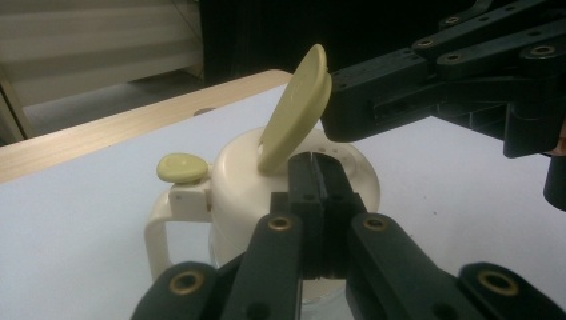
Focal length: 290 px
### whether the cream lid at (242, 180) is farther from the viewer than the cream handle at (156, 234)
No.

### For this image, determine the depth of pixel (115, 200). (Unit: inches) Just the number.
9.9

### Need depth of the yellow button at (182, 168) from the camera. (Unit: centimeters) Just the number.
12.7

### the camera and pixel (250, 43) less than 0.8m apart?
No.

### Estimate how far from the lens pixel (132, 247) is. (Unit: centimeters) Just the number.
21.6

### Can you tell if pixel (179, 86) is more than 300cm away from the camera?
No.

